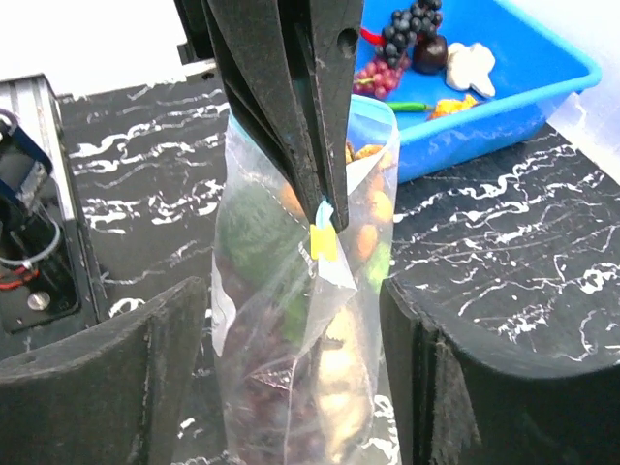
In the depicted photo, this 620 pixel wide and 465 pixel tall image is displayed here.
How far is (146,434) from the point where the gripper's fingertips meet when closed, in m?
0.07

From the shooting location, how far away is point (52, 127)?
0.59 metres

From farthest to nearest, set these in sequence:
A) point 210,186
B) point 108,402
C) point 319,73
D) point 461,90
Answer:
point 461,90, point 210,186, point 319,73, point 108,402

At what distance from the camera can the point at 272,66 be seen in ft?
0.47

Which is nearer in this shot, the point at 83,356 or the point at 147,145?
the point at 83,356

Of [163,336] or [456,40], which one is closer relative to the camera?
[163,336]

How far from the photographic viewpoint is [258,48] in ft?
0.45

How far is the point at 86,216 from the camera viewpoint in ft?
1.64

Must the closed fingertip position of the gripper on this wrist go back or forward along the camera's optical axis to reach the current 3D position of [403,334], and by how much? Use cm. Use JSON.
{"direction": "back", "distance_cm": 4.5}

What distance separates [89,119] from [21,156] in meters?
0.26

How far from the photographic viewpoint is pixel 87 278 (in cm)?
45.0

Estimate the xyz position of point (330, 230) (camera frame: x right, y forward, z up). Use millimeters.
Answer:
(9, 173, 1)

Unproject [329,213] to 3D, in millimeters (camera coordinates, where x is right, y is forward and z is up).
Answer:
(8, 174, 8)

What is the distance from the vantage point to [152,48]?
66.7cm

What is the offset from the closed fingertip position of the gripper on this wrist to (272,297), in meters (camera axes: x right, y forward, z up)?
(-0.013, 0.069, -0.015)

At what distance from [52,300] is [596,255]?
25.06 inches

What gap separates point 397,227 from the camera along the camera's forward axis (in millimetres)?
527

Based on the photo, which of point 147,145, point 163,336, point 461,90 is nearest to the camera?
point 163,336

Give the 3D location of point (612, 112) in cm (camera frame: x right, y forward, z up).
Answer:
(45.5, 62.0, 18.0)

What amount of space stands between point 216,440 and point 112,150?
398 mm

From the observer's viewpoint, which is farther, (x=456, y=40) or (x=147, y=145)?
(x=456, y=40)

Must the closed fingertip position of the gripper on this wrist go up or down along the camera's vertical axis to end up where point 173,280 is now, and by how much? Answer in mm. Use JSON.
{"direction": "down", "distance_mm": 33}

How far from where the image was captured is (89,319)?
42.6 centimetres

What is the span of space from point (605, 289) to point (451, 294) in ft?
0.65

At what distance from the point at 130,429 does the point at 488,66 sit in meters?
0.75

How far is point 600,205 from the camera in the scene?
58.2 cm

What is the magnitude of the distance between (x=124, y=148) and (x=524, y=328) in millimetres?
546
